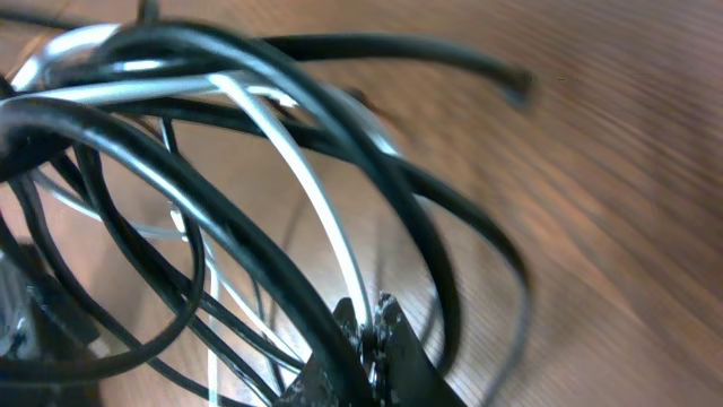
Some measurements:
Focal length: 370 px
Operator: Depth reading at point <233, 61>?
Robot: I'd say 76 mm.
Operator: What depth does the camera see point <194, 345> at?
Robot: Depth: 320 mm.
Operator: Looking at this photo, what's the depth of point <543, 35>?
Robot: About 260 mm from the camera.
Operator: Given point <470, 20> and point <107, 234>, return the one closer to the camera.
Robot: Point <470, 20> is closest.
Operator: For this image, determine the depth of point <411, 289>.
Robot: The camera is 253 mm from point <411, 289>.
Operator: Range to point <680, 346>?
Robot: Estimated at 188 mm.
